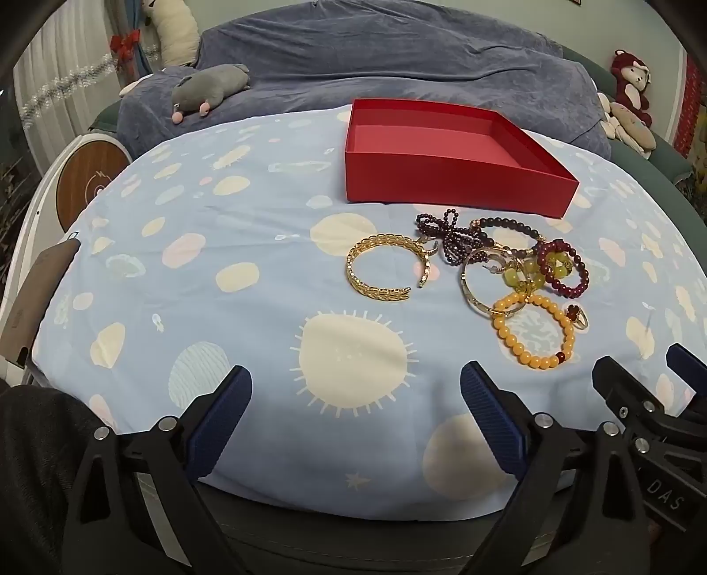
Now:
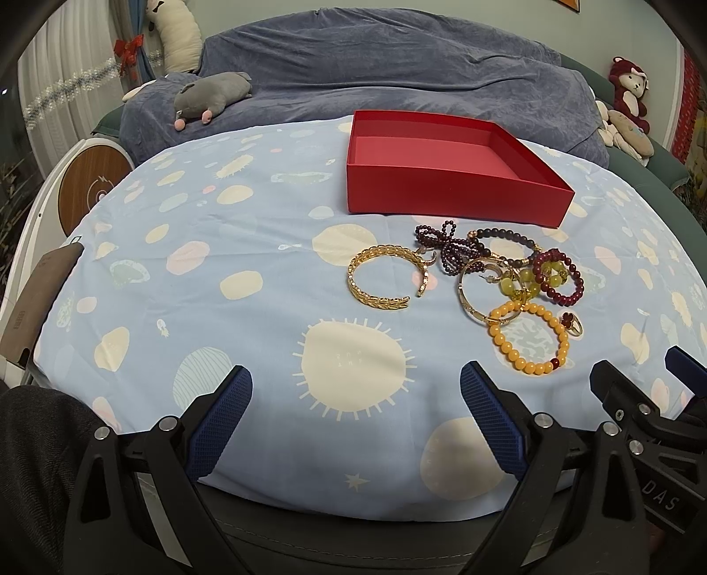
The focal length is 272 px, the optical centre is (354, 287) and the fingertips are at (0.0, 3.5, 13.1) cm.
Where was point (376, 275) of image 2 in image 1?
[376, 265]
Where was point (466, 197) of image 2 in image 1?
[468, 186]
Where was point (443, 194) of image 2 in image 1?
[444, 182]
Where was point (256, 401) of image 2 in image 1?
[254, 400]
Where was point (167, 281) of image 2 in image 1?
[163, 274]
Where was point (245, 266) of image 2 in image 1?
[242, 257]
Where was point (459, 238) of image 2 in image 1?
[461, 227]
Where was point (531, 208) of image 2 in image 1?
[535, 198]
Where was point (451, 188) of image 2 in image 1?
[453, 175]
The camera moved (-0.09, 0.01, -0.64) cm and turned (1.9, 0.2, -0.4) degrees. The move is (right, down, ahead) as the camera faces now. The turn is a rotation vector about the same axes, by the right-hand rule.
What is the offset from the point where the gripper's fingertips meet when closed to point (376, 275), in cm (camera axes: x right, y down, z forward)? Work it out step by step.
Same point in image 1: (376, 265)
Lens distortion: small
Without the rotation = (376, 265) rotated by (-1.9, -0.2, 0.4) degrees = (375, 274)
Disparity in x = 375 - 376 = -1 px, too small to triangulate
Depth ≈ 20.0 cm
Right of the camera = (x - centre x) · depth / focal length = (376 - 354) · 20.0 / 272 = 1.6 cm
Down from the camera = (y - centre y) · depth / focal length = (275 - 287) · 20.0 / 272 = -0.9 cm
Offset = (right, down, depth) - fingertips = (1.6, -0.9, 20.0) - (0.0, 3.5, 13.1) = (1.6, -4.4, 6.9) cm
If I closed now, would that point be between the fingertips? no
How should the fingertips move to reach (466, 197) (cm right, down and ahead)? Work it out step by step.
Same point in image 1: (468, 186)
Lens distortion: too large to triangulate
Depth ≈ 22.8 cm
Right of the camera ≈ 10.4 cm
Down from the camera ≈ -8.3 cm
Offset = (right, down, depth) - fingertips = (10.4, -8.3, 22.8) - (0.0, 3.5, 13.1) = (10.4, -11.8, 9.7) cm
If I closed now, would that point be between the fingertips? no
